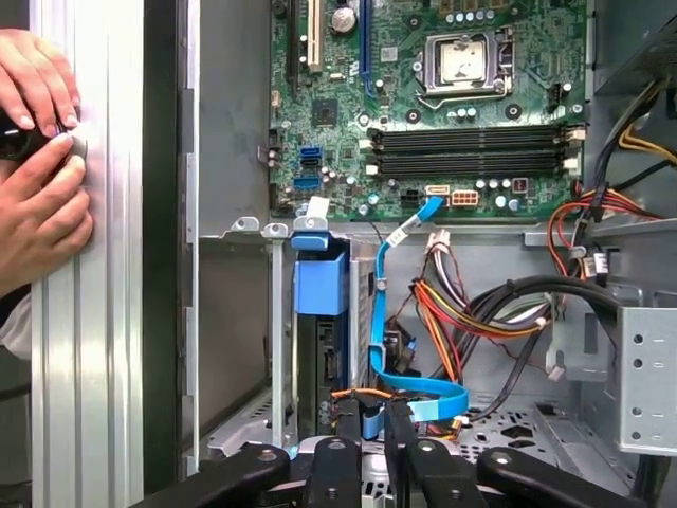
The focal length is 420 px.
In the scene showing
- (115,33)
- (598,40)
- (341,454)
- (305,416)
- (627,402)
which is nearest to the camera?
(341,454)

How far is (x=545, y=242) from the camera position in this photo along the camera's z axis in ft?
1.035

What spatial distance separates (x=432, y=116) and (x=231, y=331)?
0.223 meters

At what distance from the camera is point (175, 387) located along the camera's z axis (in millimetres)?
205

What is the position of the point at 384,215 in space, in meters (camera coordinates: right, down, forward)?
(0.037, -0.035, 0.337)

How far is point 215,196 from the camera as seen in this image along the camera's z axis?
0.268m

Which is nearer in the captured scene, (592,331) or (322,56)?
(592,331)

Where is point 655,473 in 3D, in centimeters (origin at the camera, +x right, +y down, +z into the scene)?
(14.1, 9.5, 18.4)

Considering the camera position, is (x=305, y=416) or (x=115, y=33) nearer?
(x=305, y=416)

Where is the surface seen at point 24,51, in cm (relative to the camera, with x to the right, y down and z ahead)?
(-27.8, -18.4, 36.8)

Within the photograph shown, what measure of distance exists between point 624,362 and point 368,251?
14.2 cm

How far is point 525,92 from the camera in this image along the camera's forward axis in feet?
1.026

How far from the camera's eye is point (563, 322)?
271 mm

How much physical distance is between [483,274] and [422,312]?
78 millimetres

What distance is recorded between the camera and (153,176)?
0.674ft

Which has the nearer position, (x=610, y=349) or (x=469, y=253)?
(x=610, y=349)

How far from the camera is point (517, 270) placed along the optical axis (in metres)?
0.326

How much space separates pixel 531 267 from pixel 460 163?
0.098 m

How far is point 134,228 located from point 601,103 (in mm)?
417

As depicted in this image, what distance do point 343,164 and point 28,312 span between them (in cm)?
37.7

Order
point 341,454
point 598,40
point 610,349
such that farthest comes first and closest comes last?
point 598,40 → point 610,349 → point 341,454

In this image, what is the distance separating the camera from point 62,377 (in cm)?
43.0

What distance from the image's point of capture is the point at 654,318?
170mm
